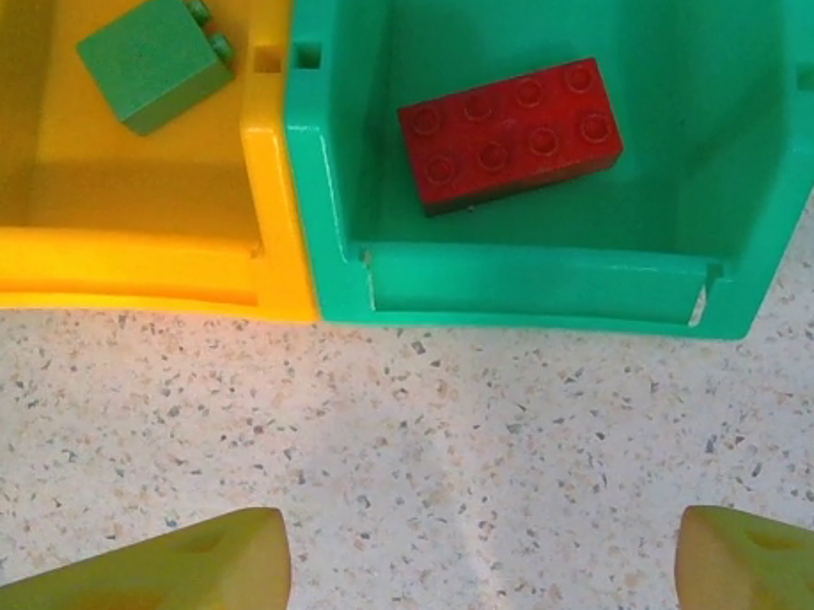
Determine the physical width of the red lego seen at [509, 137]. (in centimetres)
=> about 3.4 cm
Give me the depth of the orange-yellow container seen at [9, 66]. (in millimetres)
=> about 223 mm
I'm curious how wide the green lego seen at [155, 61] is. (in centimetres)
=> about 3.9 cm
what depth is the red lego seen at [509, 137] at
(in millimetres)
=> about 211 mm
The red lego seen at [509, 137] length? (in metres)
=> about 0.063 m
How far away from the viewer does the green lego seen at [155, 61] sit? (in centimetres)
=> about 22.2 cm
